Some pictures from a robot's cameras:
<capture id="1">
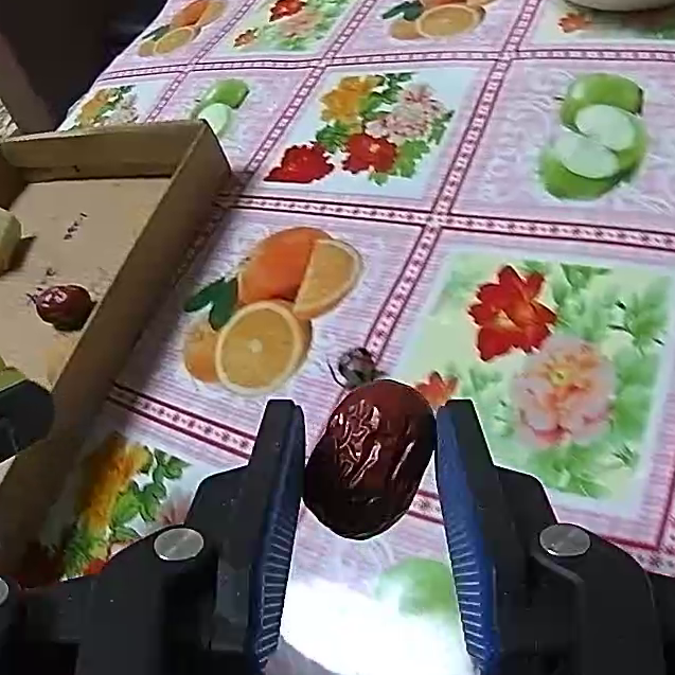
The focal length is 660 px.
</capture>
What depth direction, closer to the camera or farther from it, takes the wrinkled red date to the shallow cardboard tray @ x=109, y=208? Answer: farther
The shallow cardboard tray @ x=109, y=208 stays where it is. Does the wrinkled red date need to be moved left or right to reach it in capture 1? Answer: left
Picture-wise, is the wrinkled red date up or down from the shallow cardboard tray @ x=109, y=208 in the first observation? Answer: down
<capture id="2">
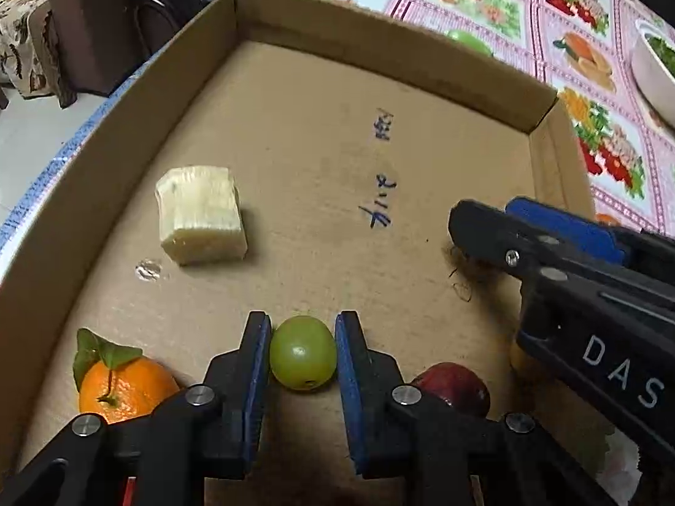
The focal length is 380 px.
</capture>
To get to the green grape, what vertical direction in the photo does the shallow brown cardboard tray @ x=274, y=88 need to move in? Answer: down
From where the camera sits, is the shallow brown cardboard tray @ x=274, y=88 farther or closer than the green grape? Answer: farther
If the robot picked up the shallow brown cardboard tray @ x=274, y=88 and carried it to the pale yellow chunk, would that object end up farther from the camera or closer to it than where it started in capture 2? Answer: closer
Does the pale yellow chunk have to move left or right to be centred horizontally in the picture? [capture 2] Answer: right
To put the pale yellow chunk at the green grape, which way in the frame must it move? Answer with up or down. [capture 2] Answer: down
